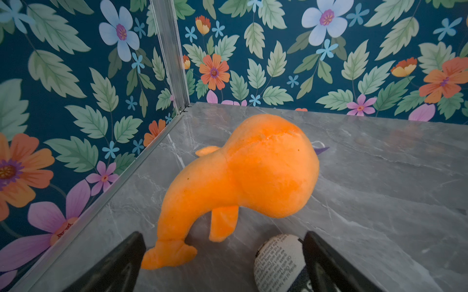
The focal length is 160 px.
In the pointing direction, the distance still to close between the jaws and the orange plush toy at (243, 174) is 8 centimetres.
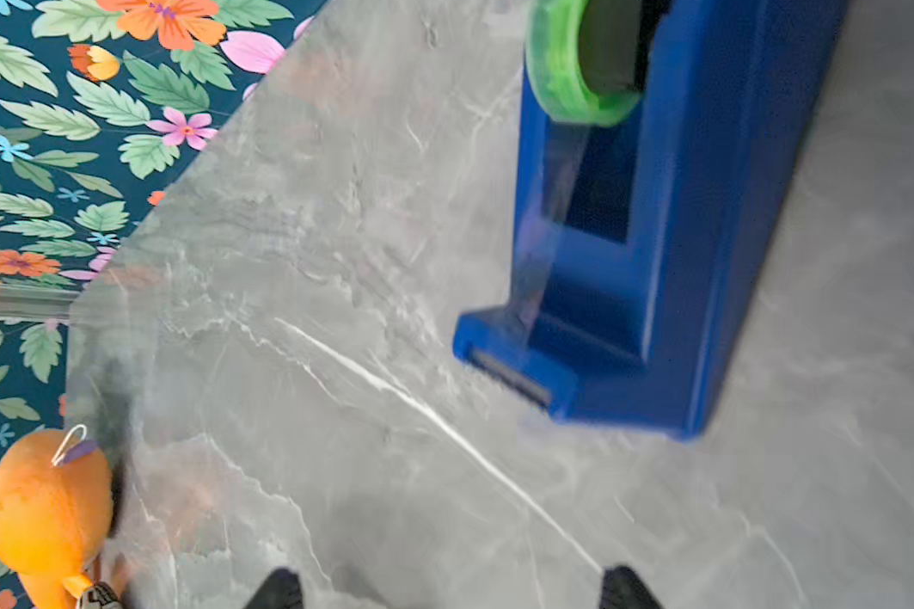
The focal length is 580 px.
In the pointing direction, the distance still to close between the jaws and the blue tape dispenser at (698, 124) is 7 centimetres.
